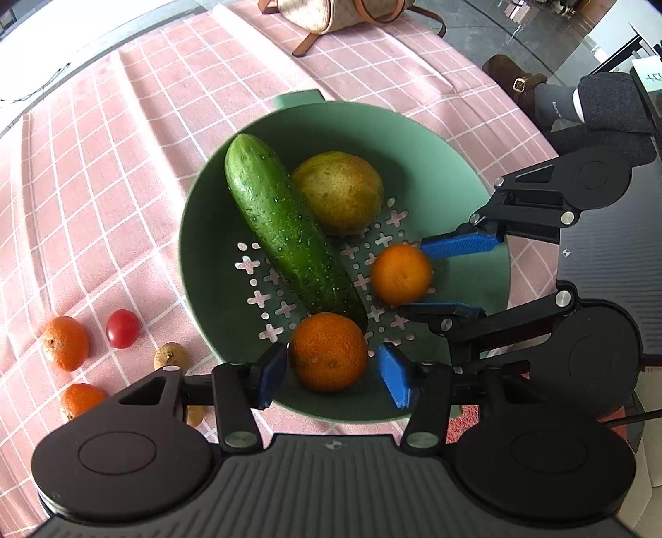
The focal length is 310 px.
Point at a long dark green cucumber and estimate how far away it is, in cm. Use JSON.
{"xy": [289, 231], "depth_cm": 16.1}
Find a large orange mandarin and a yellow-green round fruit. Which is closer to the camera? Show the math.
Large orange mandarin: at (327, 352), depth ≈ 15.4 cm
Yellow-green round fruit: at (338, 193), depth ≈ 18.0 cm
Compare the depths: 15.4 < 18.0
Closer: large orange mandarin
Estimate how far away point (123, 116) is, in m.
0.235
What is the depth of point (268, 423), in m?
0.193
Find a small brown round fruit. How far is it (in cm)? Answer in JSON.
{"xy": [168, 356], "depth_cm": 17.2}
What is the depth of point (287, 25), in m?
0.303
